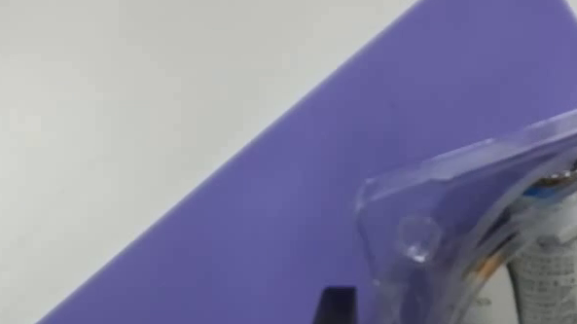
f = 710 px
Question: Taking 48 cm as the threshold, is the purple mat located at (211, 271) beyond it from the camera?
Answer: Nope.

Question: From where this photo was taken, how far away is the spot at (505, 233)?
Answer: Looks like 20.6 cm.

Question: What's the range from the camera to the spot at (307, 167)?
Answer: Approximately 20.9 cm.

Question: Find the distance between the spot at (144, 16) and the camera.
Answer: Close to 19.9 cm.

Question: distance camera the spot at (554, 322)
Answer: The spot at (554, 322) sits about 20.8 cm away.

